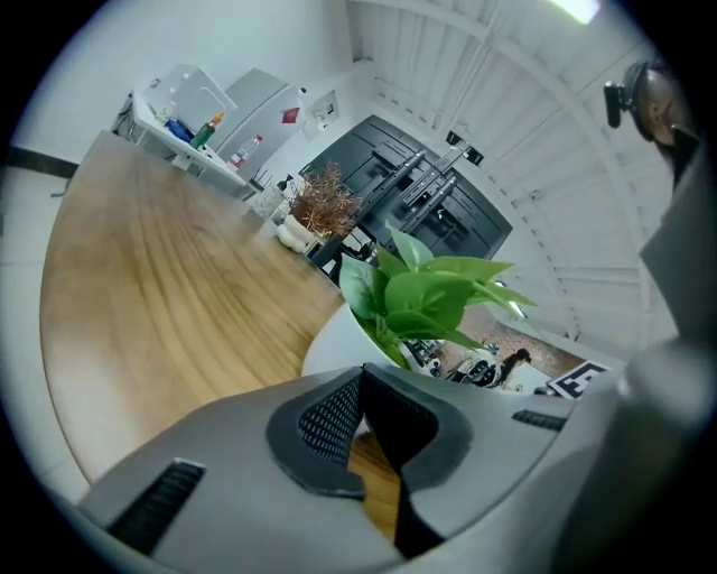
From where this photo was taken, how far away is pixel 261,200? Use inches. 18.1 inches
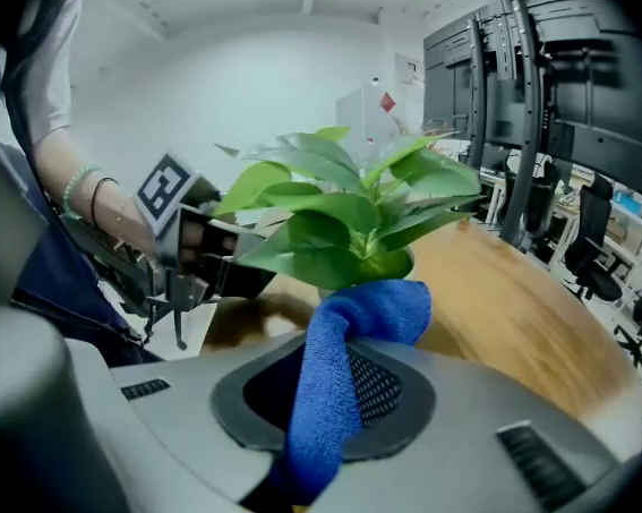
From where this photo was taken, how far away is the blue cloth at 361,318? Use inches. 4.2 inches
